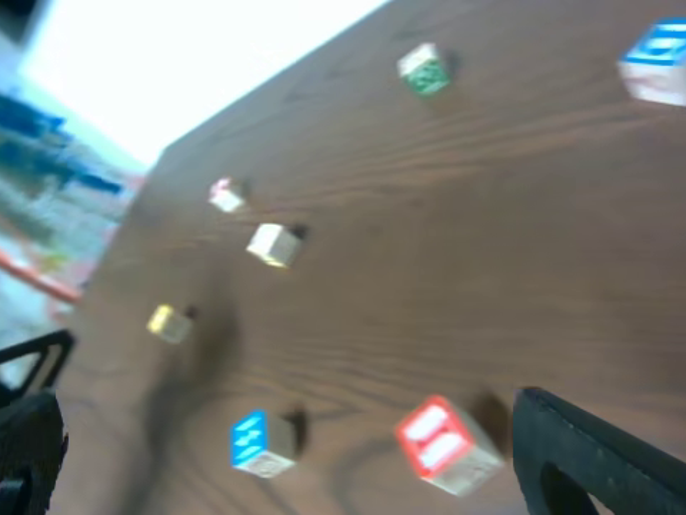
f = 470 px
Query: How far left/right must the TCP travel to sit in line with the block at (676, 65)? [cm] Tell me briefly.
Result: Just about 19.5 centimeters right.
Query: How much further along its pointing direction must the tool tip go to reach the level of the block at (676, 65)? [cm] Tell me briefly.
Result: 17.6 centimeters ahead.
Query: From the wrist camera's point of view, how high or low is the block at (676, 65) relative to the gripper's aim? [cm] Tell me briefly.
Result: A correction of 6.2 centimeters up.
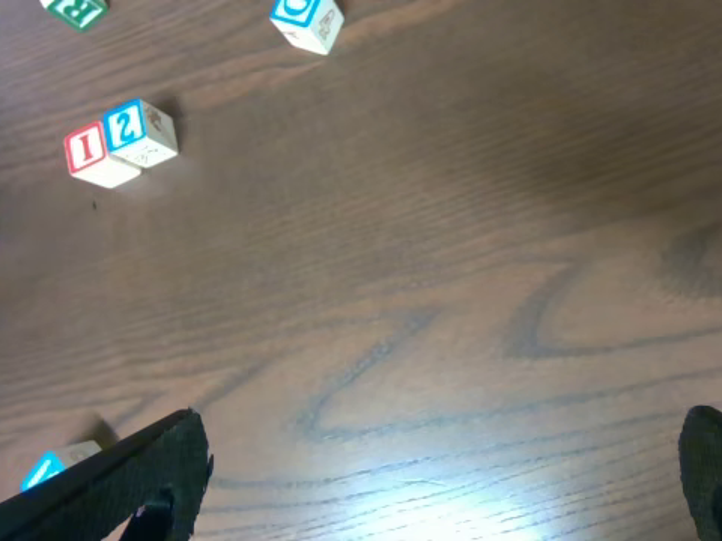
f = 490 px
Query: How far left/right must the TCP travel to sit in line with the block at (309, 24)? [cm] Tell me briefly.
Result: Just about 7.9 centimeters left.
Query: How much further along its pointing direction must the tool tip go to reach the level of the cube at (142, 136)? [cm] Tell me briefly.
Result: 24.2 centimeters ahead.
Query: From the wrist camera's point of view, how high or low is the block at (309, 24) relative to the gripper's aim? [cm] Tell me briefly.
Result: A correction of 8.4 centimeters up.
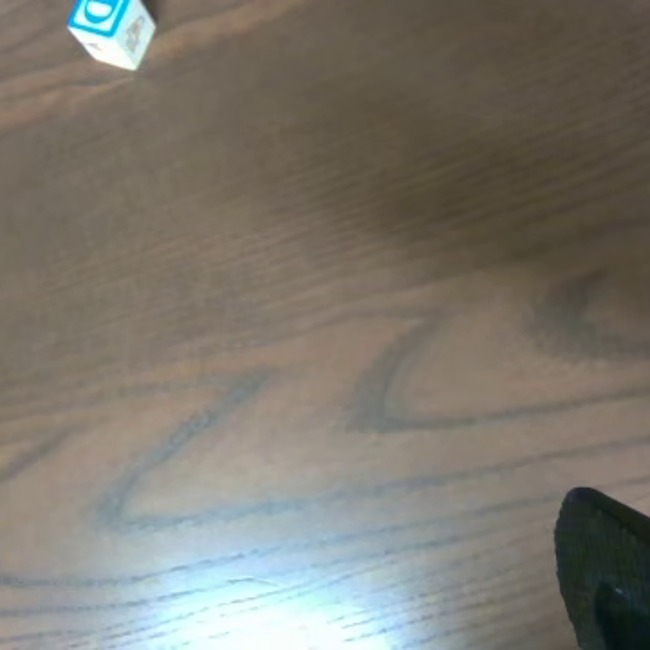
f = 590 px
Query: How far left/right must the TCP travel to sit in line with the block at (107, 38)? [cm] Tell me briefly.
Result: Just about 8.2 centimeters left.
Query: How much further along its pointing direction must the tool tip go to reach the level of the block at (107, 38)? [cm] Tell me briefly.
Result: 26.1 centimeters ahead.
Query: From the wrist camera's point of view, how high or low is the block at (107, 38) relative to the gripper's aim? [cm] Tell me briefly.
Result: A correction of 8.0 centimeters up.
